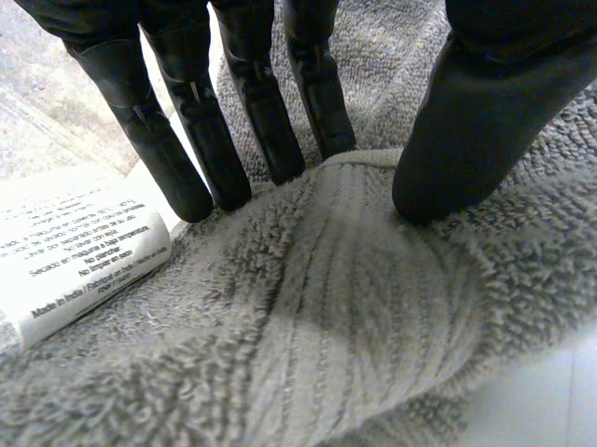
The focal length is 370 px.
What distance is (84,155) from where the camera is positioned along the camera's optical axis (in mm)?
505

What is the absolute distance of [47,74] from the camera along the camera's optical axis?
18.74 inches

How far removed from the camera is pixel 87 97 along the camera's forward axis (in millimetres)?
509

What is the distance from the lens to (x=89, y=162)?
0.509m

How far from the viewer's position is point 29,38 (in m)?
0.464

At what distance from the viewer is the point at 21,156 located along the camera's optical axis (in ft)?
1.495

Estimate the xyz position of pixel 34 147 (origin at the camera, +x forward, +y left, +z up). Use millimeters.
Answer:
(464, 340, 101)

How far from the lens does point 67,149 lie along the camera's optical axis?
491mm

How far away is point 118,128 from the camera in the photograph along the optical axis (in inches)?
21.18

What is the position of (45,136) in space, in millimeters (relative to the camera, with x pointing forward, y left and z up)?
(473, 331, 118)

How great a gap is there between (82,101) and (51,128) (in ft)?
0.185

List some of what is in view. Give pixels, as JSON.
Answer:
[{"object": "label", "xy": [78, 251]}]
